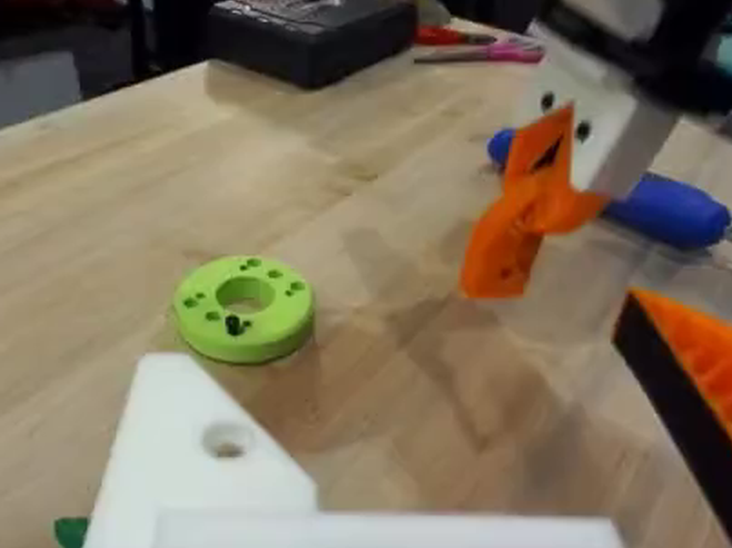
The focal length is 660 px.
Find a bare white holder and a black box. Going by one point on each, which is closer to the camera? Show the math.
Bare white holder: pixel (200, 467), depth: about 10.1 cm
Black box: pixel (311, 31), depth: about 72.1 cm
Compare the depths: 10.1 < 72.1
Closer to the camera: bare white holder
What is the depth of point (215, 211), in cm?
53.5
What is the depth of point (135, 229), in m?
0.510
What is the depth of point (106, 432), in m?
0.355
